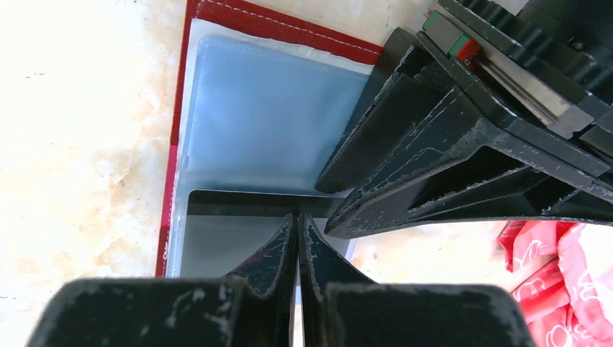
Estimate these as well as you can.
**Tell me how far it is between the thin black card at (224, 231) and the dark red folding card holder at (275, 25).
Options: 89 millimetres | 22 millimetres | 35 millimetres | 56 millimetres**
89 millimetres

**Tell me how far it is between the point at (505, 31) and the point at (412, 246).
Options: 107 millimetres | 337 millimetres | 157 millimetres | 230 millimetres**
157 millimetres

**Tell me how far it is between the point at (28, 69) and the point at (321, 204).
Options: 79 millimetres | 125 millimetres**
125 millimetres

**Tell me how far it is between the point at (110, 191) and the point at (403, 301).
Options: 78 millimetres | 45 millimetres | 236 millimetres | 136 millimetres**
136 millimetres

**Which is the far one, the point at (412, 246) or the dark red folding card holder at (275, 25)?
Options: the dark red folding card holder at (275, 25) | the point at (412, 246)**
the point at (412, 246)

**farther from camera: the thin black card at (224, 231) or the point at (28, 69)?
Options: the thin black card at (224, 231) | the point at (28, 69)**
the thin black card at (224, 231)

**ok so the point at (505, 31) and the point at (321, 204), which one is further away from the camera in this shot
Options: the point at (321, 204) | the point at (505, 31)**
the point at (321, 204)

